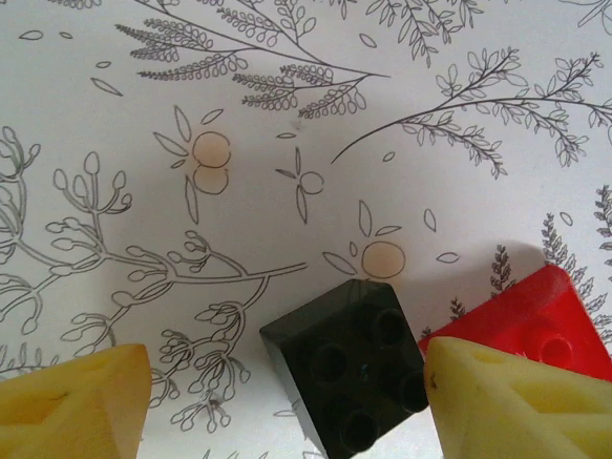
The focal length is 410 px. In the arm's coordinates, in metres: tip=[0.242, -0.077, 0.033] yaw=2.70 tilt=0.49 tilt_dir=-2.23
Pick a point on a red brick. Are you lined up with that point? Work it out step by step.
Red brick: pixel (544, 310)
Going straight down, the gripper lands at: (286, 358)
Gap right in the image ≈ 0.068 m
Gap up in the image ≈ 0.008 m
Image right, in the arm's axes = (cos(yaw), sin(yaw)) = (cos(2.70), sin(2.70)) = (-0.904, 0.427)
Image up, in the arm's axes = (-sin(yaw), cos(yaw)) = (-0.427, -0.904)
Move = gap right * image right + gap up * image up = 0.068 * (-0.904, 0.427) + 0.008 * (-0.427, -0.904) = (-0.065, 0.022) m
Target = tip + move = (0.242, -0.077) + (-0.065, 0.022) = (0.177, -0.055) m
Length of the move = sqrt((-0.065)^2 + 0.022^2) = 0.069 m
Lined up (within 0.02 m)? 0.069 >= 0.02, so no
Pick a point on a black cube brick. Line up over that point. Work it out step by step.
Black cube brick: pixel (345, 379)
Going straight down, the gripper lands at: (286, 358)
Gap right in the image ≈ 0.015 m
Gap up in the image ≈ -0.006 m
Image right, in the arm's axes = (cos(yaw), sin(yaw)) = (cos(2.70), sin(2.70)) = (-0.904, 0.427)
Image up, in the arm's axes = (-sin(yaw), cos(yaw)) = (-0.427, -0.904)
Move = gap right * image right + gap up * image up = 0.015 * (-0.904, 0.427) + (-0.006) * (-0.427, -0.904) = (-0.011, 0.012) m
Target = tip + move = (0.242, -0.077) + (-0.011, 0.012) = (0.231, -0.065) m
Length of the move = sqrt((-0.011)^2 + 0.012^2) = 0.016 m
Already lined up (within 0.02 m)? 0.016 < 0.02, so yes
